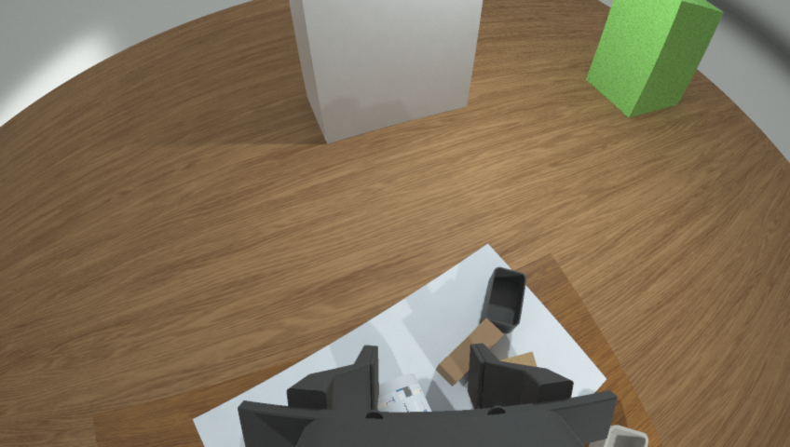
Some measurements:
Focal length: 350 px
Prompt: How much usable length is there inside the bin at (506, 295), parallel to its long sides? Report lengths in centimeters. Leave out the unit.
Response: 8.6

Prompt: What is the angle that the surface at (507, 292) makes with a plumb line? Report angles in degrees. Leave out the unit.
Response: 90

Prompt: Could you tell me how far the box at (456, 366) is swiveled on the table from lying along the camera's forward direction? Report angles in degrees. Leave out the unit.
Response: 48

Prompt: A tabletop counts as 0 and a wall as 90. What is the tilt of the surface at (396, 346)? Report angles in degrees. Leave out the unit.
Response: 0

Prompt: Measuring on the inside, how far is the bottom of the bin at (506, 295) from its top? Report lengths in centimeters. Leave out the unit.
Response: 3.5

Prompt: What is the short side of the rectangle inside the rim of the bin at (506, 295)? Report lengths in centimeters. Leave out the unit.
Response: 4.9

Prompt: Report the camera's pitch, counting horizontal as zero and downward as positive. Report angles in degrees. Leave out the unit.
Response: 56

